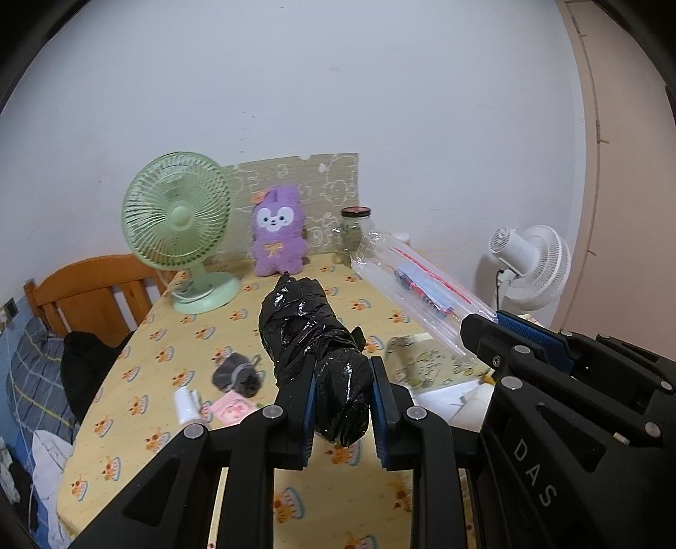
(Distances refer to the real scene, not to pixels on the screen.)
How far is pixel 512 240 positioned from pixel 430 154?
0.338m

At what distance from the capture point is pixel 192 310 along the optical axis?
484mm

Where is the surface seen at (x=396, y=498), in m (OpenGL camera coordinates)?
(0.052, -0.190, -0.185)

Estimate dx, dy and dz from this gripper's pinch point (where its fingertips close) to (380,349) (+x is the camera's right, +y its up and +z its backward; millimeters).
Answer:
(59, -45, -247)

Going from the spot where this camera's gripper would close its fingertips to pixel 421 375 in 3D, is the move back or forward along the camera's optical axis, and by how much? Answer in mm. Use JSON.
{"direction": "forward", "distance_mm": 133}

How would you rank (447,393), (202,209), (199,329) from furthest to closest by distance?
1. (199,329)
2. (202,209)
3. (447,393)

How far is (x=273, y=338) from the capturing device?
136mm

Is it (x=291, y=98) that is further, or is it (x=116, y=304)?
(x=116, y=304)

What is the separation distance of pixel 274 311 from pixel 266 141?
598mm

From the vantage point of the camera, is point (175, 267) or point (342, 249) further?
point (342, 249)

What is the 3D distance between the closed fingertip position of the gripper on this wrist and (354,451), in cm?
16.7

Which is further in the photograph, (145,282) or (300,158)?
(145,282)

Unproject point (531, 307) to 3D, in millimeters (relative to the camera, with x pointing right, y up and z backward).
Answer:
(579, -37, -636)

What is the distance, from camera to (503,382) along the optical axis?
0.063 meters

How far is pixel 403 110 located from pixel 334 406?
2.425 ft

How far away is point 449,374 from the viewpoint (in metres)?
0.269

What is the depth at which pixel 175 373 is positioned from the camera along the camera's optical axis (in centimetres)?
33.3

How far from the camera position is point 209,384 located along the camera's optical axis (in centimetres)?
31.9

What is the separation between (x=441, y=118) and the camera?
0.580 metres

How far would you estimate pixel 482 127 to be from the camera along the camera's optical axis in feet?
1.970

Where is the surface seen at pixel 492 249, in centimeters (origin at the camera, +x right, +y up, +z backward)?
(45.3, 13.7, -67.6)

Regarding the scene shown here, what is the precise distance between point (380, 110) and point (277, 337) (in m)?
0.680

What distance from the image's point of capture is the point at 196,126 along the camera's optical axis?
1.620ft

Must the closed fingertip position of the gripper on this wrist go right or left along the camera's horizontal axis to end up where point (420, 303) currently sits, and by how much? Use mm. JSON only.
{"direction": "right", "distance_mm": 46}

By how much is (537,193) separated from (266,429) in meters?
1.097

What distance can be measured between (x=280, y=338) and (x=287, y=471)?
0.584 feet

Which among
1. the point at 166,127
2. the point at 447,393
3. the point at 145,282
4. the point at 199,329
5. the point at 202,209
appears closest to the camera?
the point at 447,393
